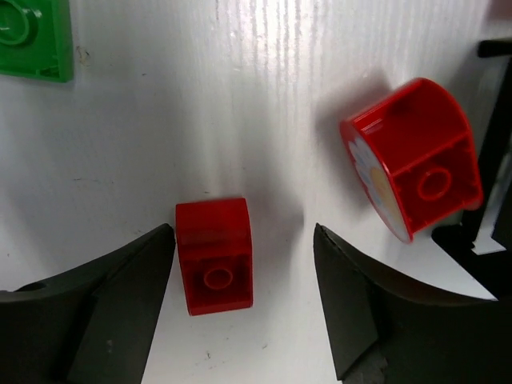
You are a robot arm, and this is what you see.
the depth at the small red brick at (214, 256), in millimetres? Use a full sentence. Along the camera's viewing axis, the small red brick at (214, 256) is 134 millimetres out.
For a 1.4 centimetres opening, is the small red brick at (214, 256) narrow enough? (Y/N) N
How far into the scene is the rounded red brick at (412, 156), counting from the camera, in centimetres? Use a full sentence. The rounded red brick at (412, 156) appears at a camera distance of 10.7 centimetres.
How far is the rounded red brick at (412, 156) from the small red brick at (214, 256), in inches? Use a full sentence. distance from the rounded red brick at (412, 156) to the small red brick at (214, 256) is roughly 3.4 inches
